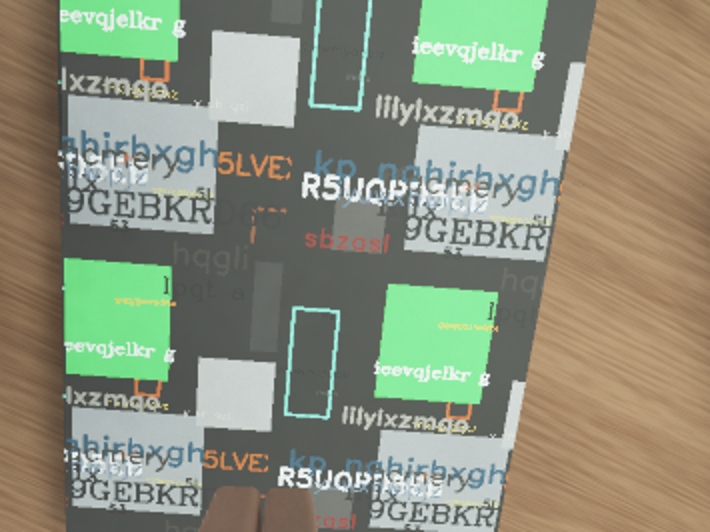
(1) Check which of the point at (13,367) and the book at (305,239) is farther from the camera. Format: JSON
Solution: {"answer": "point at (13,367)"}
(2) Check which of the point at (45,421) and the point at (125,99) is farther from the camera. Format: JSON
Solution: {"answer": "point at (45,421)"}
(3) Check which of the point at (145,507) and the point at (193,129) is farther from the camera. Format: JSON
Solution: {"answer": "point at (145,507)"}
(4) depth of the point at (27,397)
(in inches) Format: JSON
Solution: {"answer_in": 10.6}
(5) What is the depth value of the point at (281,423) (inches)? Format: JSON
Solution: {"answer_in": 9.8}
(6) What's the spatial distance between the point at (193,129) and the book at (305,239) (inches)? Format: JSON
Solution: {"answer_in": 1.5}
